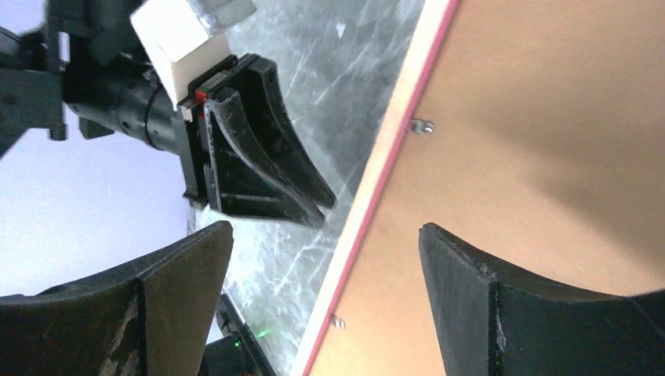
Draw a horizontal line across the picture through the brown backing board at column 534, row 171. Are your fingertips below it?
Yes.

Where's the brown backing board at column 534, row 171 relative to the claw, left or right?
It's right for the brown backing board at column 534, row 171.

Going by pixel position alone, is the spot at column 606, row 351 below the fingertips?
Yes.

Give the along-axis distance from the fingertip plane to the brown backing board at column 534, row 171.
36 mm.

